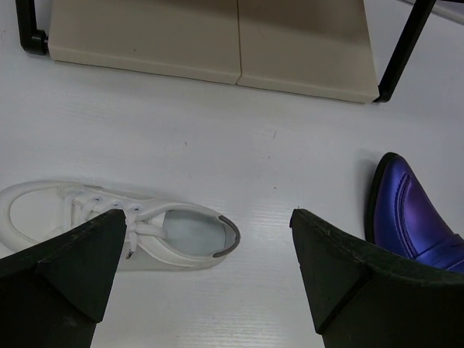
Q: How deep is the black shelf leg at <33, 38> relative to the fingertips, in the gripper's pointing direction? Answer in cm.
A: Approximately 24.9 cm
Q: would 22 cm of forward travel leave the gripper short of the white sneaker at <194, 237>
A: No
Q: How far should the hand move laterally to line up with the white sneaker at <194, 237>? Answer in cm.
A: Left by 2.4 cm
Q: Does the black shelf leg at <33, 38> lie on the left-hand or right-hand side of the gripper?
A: Left
